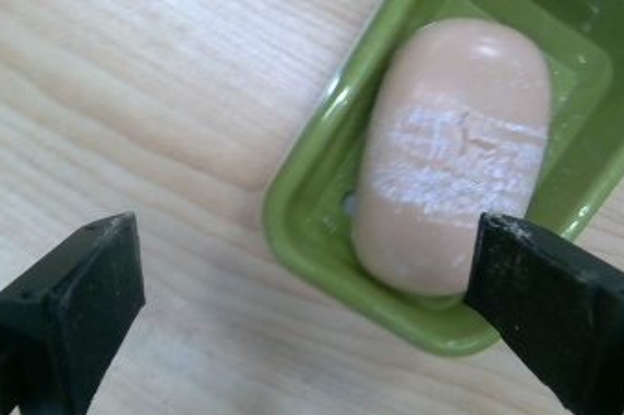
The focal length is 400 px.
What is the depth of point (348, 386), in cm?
17.6
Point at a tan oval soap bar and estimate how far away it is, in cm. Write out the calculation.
Location: (462, 106)
Endpoints: (367, 137), (534, 178)
Size in pixels = sqrt((534 - 367)^2 + (178 - 137)^2) = 172 px
Actual size ≈ 5.5 cm
Distance = focal length * actual size / size in pixels = 400 * 5.5 / 172 = 12.8 cm
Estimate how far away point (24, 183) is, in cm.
16.2
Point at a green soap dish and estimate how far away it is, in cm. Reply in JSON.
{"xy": [606, 41], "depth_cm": 14.4}
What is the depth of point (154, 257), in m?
0.166
